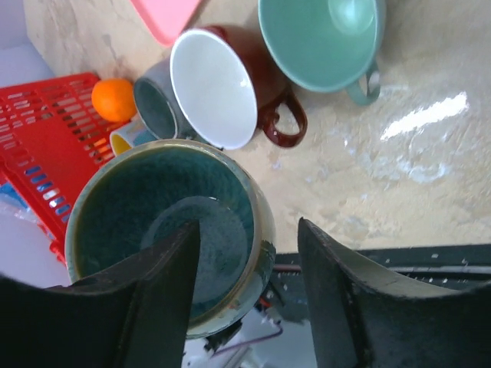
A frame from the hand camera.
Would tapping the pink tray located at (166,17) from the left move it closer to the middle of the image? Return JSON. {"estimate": "yes"}
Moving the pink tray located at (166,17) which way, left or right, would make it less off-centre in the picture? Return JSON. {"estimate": "right"}
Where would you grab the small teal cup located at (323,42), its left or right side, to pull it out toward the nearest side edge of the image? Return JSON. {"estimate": "right"}
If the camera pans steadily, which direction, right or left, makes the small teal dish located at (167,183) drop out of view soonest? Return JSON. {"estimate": "right"}
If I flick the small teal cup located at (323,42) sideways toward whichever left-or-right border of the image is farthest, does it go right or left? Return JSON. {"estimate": "left"}
